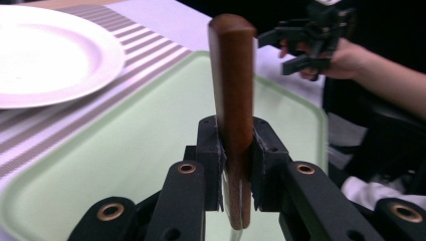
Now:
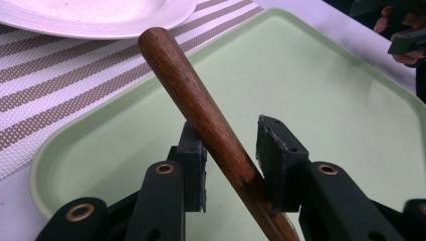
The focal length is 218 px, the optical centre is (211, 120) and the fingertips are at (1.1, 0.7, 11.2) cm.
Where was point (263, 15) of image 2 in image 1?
[191, 57]
